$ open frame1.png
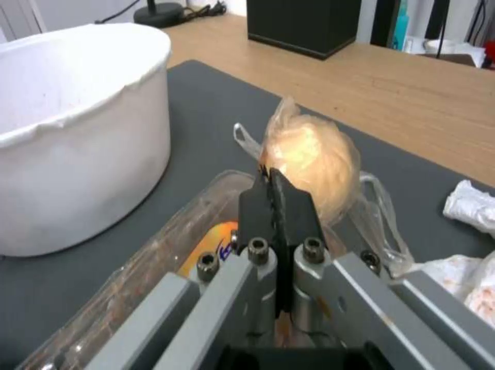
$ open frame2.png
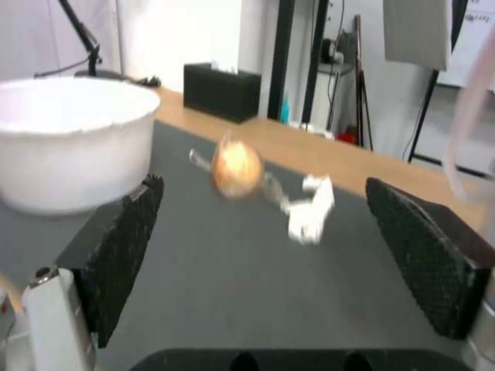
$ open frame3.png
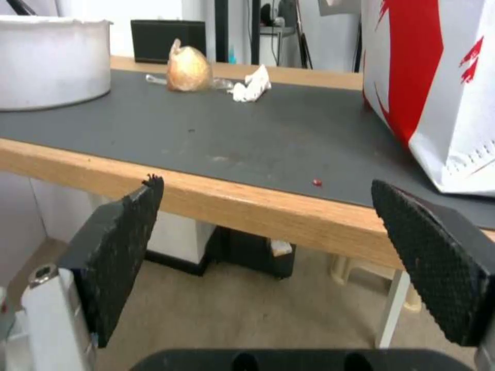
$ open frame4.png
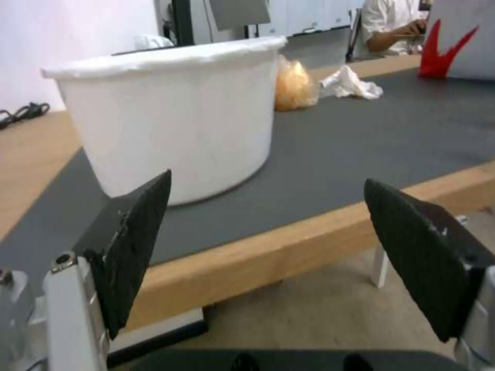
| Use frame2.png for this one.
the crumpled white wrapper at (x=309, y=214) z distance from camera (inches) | 13.9 |
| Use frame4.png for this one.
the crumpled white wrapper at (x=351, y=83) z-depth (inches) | 18.4 |
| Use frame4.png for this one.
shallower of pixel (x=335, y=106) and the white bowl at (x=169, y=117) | white bowl at (x=169, y=117) |
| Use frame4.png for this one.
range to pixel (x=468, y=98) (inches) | 15.4 |
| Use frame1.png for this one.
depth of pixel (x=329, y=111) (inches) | 13.0 |
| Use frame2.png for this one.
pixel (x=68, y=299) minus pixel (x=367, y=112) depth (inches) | -95.4 |
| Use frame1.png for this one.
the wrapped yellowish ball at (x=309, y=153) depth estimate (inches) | 7.4 |
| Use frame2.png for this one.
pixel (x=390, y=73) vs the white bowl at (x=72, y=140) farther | pixel (x=390, y=73) |
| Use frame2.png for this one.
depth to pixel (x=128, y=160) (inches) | 13.4 |
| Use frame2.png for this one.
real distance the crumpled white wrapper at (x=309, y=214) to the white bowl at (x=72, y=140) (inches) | 11.8 |
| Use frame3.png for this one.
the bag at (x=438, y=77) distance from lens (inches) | 7.8 |
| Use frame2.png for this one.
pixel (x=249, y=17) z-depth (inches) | 31.1 |
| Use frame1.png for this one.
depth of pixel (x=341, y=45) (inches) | 18.7 |
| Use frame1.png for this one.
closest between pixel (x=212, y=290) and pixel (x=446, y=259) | pixel (x=212, y=290) |
